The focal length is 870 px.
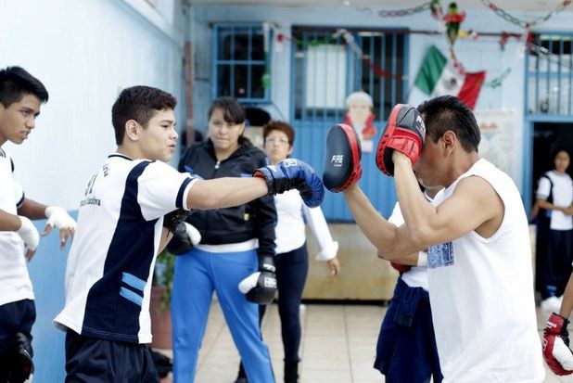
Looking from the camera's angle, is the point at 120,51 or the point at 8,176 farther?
the point at 120,51

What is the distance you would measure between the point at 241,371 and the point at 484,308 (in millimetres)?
3458

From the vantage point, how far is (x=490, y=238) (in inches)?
104

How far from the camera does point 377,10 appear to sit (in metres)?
9.84

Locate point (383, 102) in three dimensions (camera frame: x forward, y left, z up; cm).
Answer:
(1002, -111, 102)

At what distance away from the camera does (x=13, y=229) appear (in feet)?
11.3

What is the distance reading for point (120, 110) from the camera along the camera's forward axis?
3344mm

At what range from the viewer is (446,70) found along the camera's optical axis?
999cm

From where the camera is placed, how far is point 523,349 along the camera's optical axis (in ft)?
8.85

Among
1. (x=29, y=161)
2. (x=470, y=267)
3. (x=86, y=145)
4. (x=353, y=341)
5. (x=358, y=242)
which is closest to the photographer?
(x=470, y=267)

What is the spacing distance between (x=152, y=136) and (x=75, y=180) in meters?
2.17

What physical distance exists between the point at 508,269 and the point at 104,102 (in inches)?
155

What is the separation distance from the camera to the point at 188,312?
487 cm

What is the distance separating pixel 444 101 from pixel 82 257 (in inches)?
55.4

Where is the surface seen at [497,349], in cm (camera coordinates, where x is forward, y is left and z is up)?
(268, -65, -48)

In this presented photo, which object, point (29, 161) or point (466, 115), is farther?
point (29, 161)

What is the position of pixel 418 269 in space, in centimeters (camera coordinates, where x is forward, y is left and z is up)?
(407, -62, -36)

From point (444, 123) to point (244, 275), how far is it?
2.34 m

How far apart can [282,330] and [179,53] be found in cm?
451

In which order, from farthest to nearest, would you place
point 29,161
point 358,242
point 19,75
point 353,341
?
point 358,242 → point 353,341 → point 29,161 → point 19,75

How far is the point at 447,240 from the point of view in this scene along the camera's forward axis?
2.59 m

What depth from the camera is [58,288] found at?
4969mm

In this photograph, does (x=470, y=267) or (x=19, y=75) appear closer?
(x=470, y=267)
